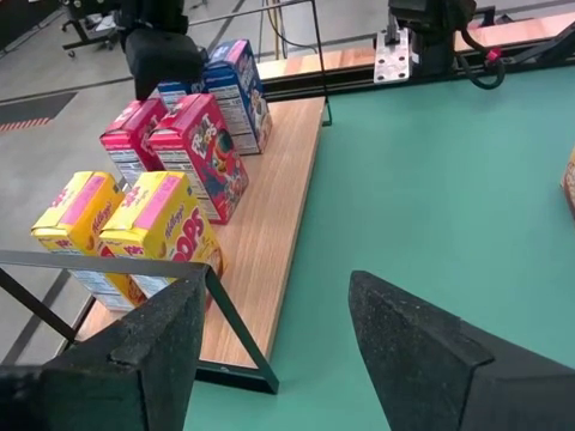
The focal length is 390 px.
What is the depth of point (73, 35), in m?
4.671
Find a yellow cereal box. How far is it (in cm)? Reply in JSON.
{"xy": [76, 217], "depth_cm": 30.6}
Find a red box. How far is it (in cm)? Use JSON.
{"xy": [189, 139], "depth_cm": 36.1}
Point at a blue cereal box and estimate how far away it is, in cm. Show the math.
Location: (232, 82)
Endpoints: (221, 43), (253, 154)
Size in pixels = sqrt((253 - 221)^2 + (154 - 43)^2) = 116 px
Actual size: about 13.6 cm
Depth = focal length * actual size / size in pixels = 390 * 13.6 / 116 = 45.7 cm
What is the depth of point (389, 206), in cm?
43.7
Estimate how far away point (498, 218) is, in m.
0.386
